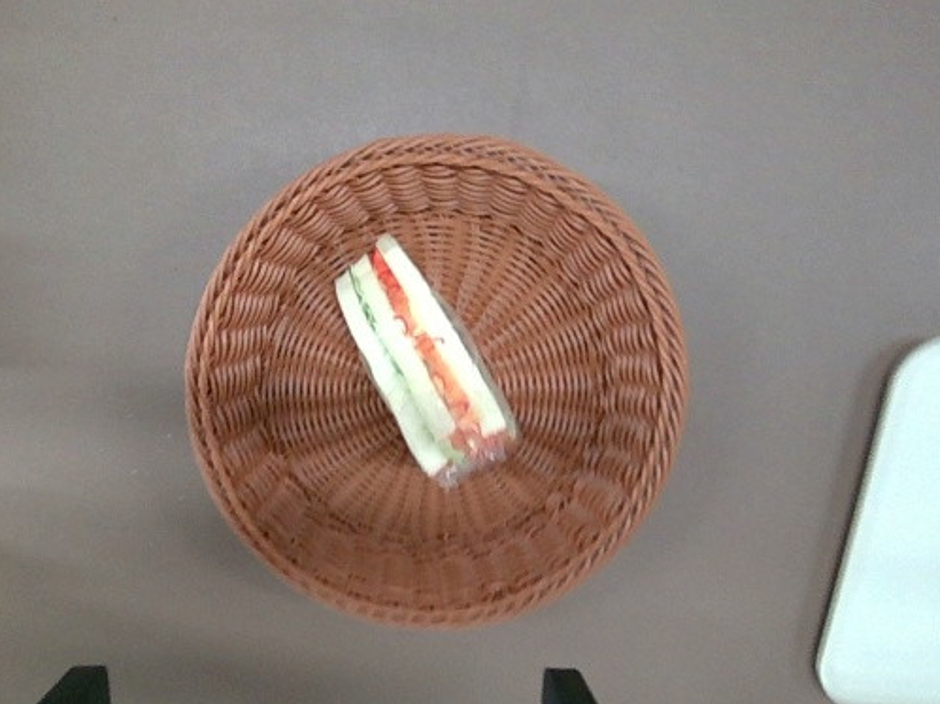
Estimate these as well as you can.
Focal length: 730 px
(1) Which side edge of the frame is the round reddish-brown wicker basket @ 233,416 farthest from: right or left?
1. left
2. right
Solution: 2
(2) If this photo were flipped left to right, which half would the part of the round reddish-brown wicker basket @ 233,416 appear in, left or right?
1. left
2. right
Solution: 2
